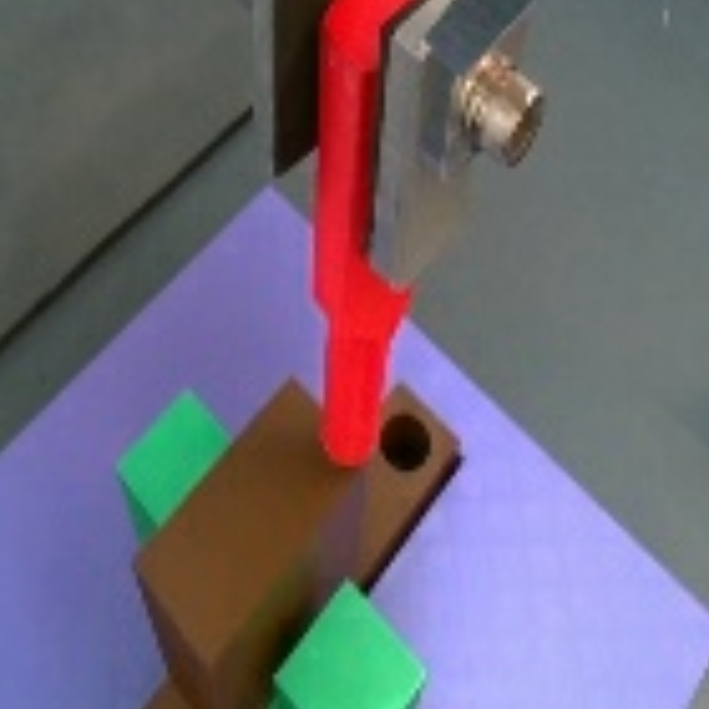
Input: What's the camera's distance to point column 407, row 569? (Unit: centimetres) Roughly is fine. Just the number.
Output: 29
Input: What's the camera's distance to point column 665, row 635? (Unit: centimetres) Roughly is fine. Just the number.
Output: 28
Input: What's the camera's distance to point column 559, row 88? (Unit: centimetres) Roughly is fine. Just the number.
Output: 48
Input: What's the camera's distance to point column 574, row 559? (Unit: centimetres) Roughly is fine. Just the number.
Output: 29
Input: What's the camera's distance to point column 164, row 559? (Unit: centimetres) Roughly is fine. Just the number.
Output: 20
